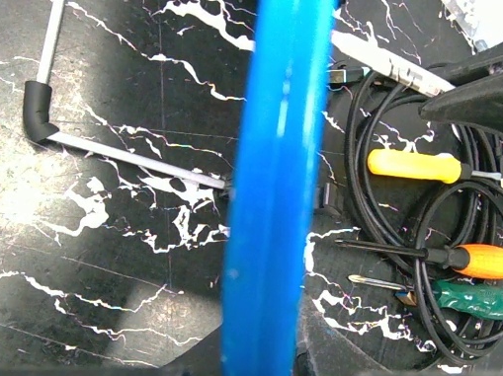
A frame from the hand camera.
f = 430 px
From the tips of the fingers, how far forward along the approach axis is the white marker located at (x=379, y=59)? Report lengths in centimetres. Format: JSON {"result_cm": 11.5}
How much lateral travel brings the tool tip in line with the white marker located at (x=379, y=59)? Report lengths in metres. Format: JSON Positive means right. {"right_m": 0.047}
